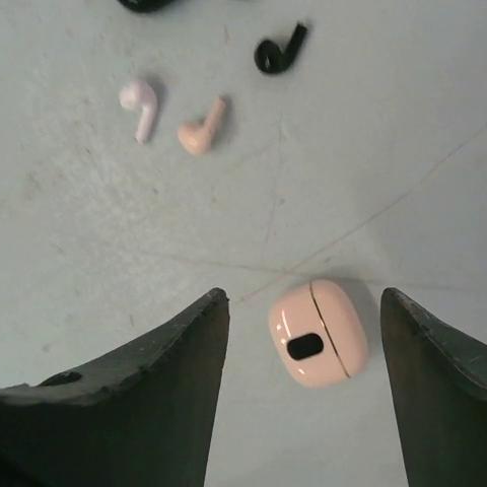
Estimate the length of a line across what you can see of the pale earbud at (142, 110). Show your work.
Physical size ~ 2.5 cm
Edges: (131, 83), (151, 130)
Size in pixels = sqrt((151 - 131)**2 + (130 - 83)**2) = 51 px
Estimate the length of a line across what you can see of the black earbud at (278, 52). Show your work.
Physical size ~ 2.6 cm
Edges: (255, 64), (302, 42)
Size in pixels = sqrt((302 - 255)**2 + (64 - 42)**2) = 52 px
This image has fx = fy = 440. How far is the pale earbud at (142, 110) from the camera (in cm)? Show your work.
Depth = focal length * physical size / size in pixels = 440 * 2.5 / 51 = 21.6 cm
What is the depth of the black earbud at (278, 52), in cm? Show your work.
Depth = focal length * physical size / size in pixels = 440 * 2.6 / 52 = 22.0 cm
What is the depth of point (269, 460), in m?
0.26
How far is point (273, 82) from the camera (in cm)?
22.2
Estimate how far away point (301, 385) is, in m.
0.25
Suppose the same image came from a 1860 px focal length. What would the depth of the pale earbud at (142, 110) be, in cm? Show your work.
Depth = focal length * physical size / size in pixels = 1860 * 2.5 / 51 = 91.2 cm
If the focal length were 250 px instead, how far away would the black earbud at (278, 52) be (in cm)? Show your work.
Depth = focal length * physical size / size in pixels = 250 * 2.6 / 52 = 12.5 cm
